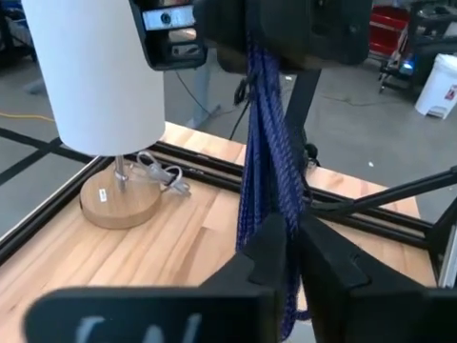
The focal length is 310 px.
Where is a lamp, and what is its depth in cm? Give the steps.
Location: (105, 86)
Edge pixels: (56, 119), (163, 89)
Size in pixels = √((163 − 56)² + (119 − 89)²) = 111 px
Real size ≈ 15.1 cm
Distance from the camera = focal length × real size / size in pixels = 310 × 15.1 / 111 = 42.2 cm
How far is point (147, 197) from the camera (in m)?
0.579
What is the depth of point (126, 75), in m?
0.394
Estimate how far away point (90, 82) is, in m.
0.382
